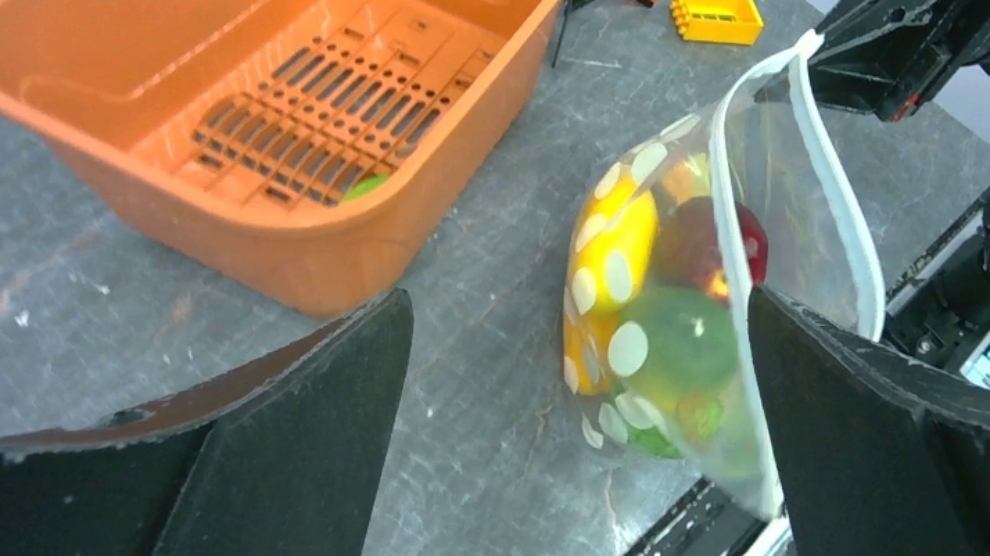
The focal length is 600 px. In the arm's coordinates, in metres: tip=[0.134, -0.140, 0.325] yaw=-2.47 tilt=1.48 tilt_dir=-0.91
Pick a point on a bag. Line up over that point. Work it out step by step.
Bag: pixel (761, 222)
Where the gripper would land: (492, 512)
Error right in the picture: about 0.141 m
Error up in the picture: about 0.140 m
Picture right, in the arm's axes = (cos(yaw), sin(yaw)) = (cos(-2.47), sin(-2.47)) = (-0.783, -0.622)
Picture up, in the arm's axes = (-sin(yaw), cos(yaw)) = (0.622, -0.783)
Move = error right * picture right + error up * picture up = 0.141 * (-0.783, -0.622) + 0.140 * (0.622, -0.783) = (-0.023, -0.197) m
Goal = tip + move = (0.134, -0.140) + (-0.023, -0.197) = (0.111, -0.337) m
Length of the move = sqrt((-0.023)^2 + (-0.197)^2) = 0.198 m
Lined up before moving (within 0.02 m)? 0.198 >= 0.02, so no
